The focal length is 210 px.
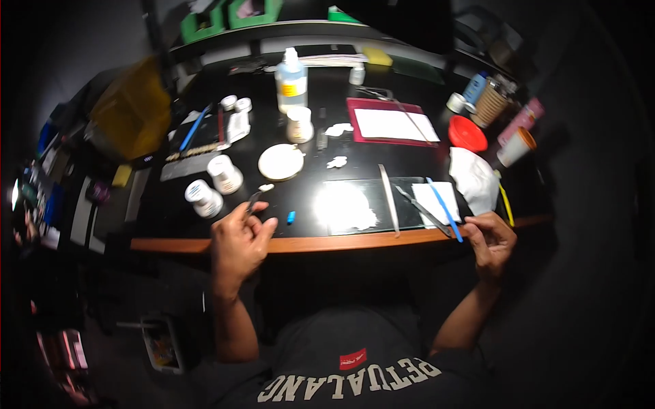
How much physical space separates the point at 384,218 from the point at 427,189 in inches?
4.64

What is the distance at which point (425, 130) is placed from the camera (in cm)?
43.5

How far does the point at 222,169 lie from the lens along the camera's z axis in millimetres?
306

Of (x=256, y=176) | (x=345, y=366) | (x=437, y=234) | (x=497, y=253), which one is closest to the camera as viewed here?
(x=497, y=253)

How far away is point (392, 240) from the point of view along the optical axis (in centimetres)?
33.6

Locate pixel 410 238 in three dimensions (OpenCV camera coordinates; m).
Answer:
(0.142, 0.047, 0.342)

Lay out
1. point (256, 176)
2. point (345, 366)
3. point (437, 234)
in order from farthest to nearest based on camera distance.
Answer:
point (256, 176) > point (437, 234) > point (345, 366)

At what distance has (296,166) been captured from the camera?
0.376 m

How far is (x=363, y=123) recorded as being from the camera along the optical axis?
430 millimetres

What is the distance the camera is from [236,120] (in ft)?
1.346

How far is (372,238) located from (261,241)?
173 mm

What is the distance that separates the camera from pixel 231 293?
25.2 centimetres

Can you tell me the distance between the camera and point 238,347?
0.281 meters

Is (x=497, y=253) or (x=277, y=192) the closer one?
(x=497, y=253)

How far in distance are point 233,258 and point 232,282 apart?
0.116 feet

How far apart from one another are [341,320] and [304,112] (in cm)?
41.6

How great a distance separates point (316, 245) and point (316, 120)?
275 mm

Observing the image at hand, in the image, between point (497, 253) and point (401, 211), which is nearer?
point (497, 253)

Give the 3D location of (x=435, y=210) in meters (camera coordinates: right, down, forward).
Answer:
(0.204, -0.002, 0.362)

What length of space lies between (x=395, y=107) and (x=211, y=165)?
0.433m

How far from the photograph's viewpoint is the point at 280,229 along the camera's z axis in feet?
1.104

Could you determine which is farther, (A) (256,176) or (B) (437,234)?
(A) (256,176)

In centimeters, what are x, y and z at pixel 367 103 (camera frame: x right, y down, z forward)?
(9.6, -26.3, 45.8)
